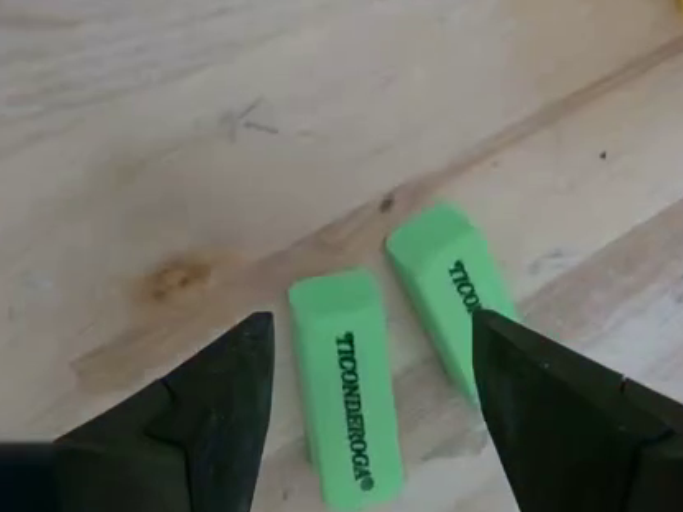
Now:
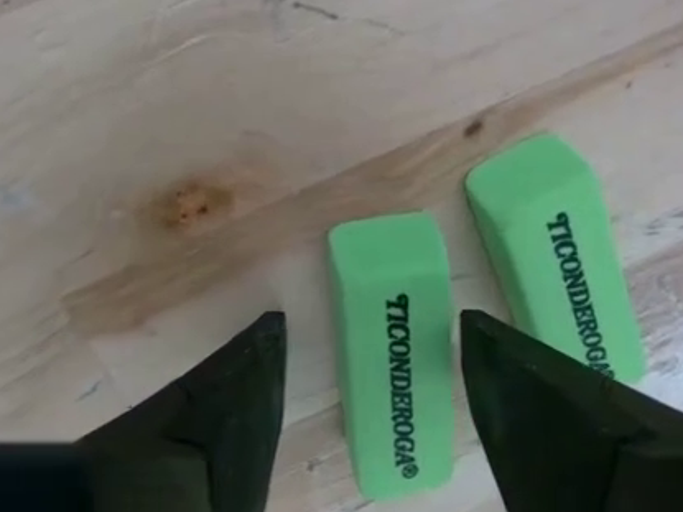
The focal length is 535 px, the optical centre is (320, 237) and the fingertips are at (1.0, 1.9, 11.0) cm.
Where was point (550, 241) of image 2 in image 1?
[452, 283]
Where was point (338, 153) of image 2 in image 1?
[286, 231]
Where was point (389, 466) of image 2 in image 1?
[350, 481]
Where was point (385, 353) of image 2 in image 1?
[339, 381]
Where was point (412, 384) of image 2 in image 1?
[362, 407]
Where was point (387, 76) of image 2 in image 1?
[318, 170]
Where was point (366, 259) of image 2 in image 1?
[318, 307]
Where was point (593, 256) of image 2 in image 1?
[487, 292]
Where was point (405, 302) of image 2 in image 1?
[351, 338]
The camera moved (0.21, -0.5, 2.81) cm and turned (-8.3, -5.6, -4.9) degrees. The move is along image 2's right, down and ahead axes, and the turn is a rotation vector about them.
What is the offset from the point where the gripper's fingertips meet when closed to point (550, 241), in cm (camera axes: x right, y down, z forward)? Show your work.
Same point in image 1: (452, 283)
Lens distortion: small
With the camera's turn undone = (452, 283) rotated by (8.3, 5.6, 4.9) degrees = (507, 219)
Shift in x = 507 - 550 = -43 px
Pixels from centre = 507 - 320 = 187 px
Depth = (focal length · move right - pixels from centre · move ahead) / shift = (535 · 0.21 - 187 · 2.81) / (-43) = (112.35 - 525.47) / (-43) = -413.12 / (-43) = 9.6 cm
Right of the camera = (x - centre x) · depth / focal length = (550 - 320) · 9.6 / 535 = 4.1 cm
Down from the camera = (y - centre y) · depth / focal length = (241 - 237) · 9.6 / 535 = 0.1 cm
From the fingertips = (right, down, depth) - fingertips = (4.1, 0.1, 9.6) - (1.0, 1.9, 11.0) = (3.1, -1.8, -1.4) cm
Between the fingers? no
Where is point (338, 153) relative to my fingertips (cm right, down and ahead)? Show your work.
Same point in image 1: (286, 231)
Lens distortion: small
With the camera's turn undone = (286, 231) rotated by (8.3, 5.6, 4.9) degrees = (342, 152)
Shift in x = 342 - 338 = 4 px, too small to triangulate
Depth by eye ≈ 9.5 cm
Right of the camera = (x - centre x) · depth / focal length = (338 - 320) · 9.5 / 535 = 0.3 cm
Down from the camera = (y - centre y) · depth / focal length = (153 - 237) · 9.5 / 535 = -1.5 cm
From the fingertips = (right, down, depth) - fingertips = (0.3, -1.5, 9.5) - (1.0, 1.9, 11.0) = (-0.7, -3.4, -1.5) cm
Between the fingers? no
